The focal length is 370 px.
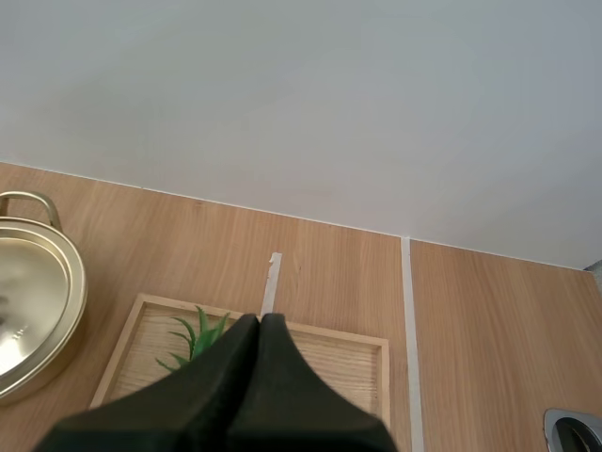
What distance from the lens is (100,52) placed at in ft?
1.025

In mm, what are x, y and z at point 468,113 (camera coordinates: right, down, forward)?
(146, -102, 318)

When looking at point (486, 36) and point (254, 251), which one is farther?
point (254, 251)

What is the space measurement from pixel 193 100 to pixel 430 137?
0.748ft

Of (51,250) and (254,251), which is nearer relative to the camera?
(51,250)

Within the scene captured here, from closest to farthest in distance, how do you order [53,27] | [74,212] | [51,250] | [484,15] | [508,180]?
[484,15] → [53,27] → [51,250] → [508,180] → [74,212]

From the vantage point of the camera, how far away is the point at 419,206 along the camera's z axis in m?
0.435

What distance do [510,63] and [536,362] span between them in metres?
0.331

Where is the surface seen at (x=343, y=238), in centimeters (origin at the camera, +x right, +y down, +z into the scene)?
(5.3, 1.2, 47.4)

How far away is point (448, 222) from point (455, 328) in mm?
127

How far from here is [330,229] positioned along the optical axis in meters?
0.480

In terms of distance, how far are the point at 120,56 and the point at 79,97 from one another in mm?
80

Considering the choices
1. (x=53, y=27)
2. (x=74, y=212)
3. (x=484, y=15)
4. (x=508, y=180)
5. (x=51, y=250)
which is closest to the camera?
(x=484, y=15)

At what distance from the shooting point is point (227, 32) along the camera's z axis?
0.931 feet

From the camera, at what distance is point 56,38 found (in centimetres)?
30.7

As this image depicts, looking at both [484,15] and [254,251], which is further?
[254,251]

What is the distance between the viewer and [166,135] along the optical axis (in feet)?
1.274

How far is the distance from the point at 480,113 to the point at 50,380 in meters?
0.453

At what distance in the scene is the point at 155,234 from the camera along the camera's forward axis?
17.23 inches

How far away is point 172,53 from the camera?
30.5 cm

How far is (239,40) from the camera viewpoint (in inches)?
11.32

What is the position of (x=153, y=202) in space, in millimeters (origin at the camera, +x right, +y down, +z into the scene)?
(-190, -34, 462)

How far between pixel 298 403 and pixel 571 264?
0.567m
